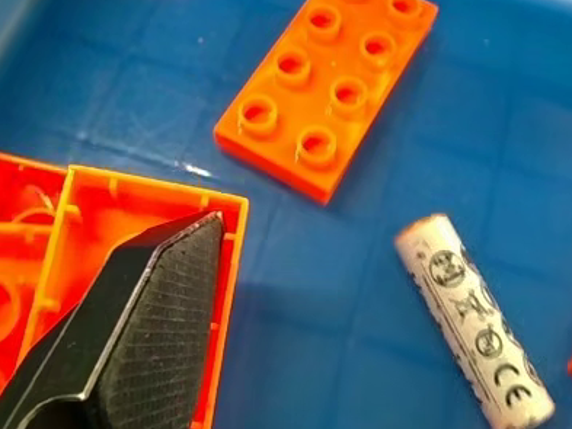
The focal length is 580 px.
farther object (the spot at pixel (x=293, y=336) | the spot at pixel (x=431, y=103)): The spot at pixel (x=431, y=103)
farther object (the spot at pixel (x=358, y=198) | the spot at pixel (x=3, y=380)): The spot at pixel (x=358, y=198)
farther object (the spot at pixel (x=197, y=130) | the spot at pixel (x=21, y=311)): The spot at pixel (x=197, y=130)
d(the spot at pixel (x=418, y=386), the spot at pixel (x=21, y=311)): 80 millimetres
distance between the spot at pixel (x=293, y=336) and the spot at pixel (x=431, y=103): 72 millimetres
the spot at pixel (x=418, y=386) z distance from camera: 124 millimetres
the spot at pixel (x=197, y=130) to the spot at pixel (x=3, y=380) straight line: 69 millimetres
